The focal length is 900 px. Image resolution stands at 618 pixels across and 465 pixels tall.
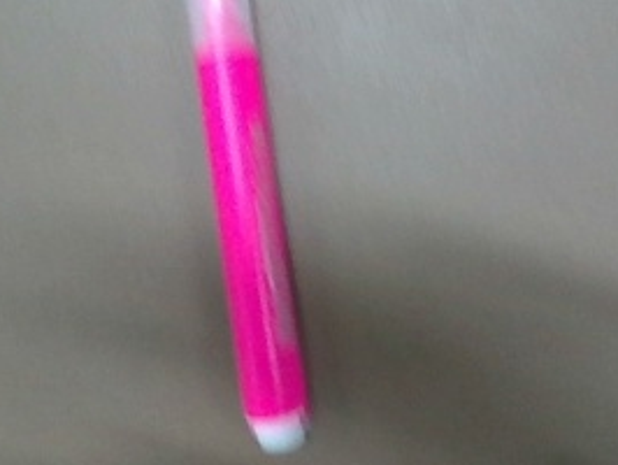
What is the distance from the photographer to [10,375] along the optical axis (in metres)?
0.236

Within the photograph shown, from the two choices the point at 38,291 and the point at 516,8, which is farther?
the point at 38,291

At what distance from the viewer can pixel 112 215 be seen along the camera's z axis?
227 millimetres

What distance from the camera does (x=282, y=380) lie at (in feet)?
0.723

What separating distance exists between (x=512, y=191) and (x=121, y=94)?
0.322 feet

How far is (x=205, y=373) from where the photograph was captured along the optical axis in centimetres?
23.0

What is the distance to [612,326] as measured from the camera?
0.218 meters

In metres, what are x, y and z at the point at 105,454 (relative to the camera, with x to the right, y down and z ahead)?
(-0.052, 0.057, 0.236)

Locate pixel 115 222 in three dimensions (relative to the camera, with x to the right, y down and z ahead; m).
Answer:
(-0.048, -0.003, 0.227)

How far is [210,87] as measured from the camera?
0.699 ft

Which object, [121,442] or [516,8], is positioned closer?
[516,8]

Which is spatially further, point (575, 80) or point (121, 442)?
point (121, 442)

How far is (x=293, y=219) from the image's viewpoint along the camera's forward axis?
8.75 inches

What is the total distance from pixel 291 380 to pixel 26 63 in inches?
3.99

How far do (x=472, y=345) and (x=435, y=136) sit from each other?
0.052 metres

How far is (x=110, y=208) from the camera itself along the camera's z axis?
0.227 m

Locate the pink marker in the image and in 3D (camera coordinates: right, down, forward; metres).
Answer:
(247, 208), at (-0.014, -0.006, 0.215)

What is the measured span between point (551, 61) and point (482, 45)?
17mm
